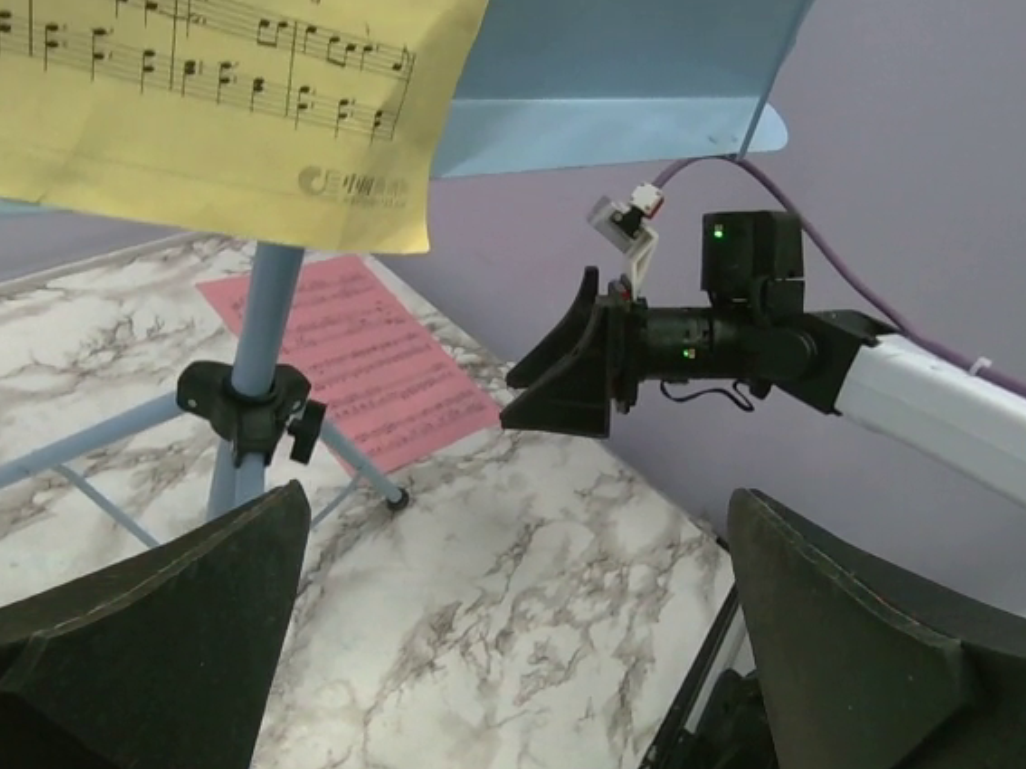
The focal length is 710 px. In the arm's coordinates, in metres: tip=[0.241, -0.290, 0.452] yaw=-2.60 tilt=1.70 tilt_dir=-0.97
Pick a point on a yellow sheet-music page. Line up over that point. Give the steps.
Yellow sheet-music page: at (266, 105)
Going straight down, the gripper lands: below the picture
Offset right in the picture ≈ -0.077 m
Offset up in the picture ≈ 0.076 m
Picture right, in the arm's axes = (cos(yaw), sin(yaw)) = (cos(-2.60), sin(-2.60)) = (-0.857, -0.516)
Picture up, in the arm's axes = (-sin(yaw), cos(yaw)) = (0.516, -0.857)
Move = offset right · picture right + offset up · picture up = -0.077 · (-0.857, -0.516) + 0.076 · (0.516, -0.857) = (0.105, -0.025) m
New position = tip + move = (0.241, -0.290) + (0.105, -0.025) = (0.346, -0.315) m
Length of the move = √(0.105² + (-0.025)²) = 0.108 m
Lined up to begin with (within 0.02 m)? 0.108 ≥ 0.02, so no
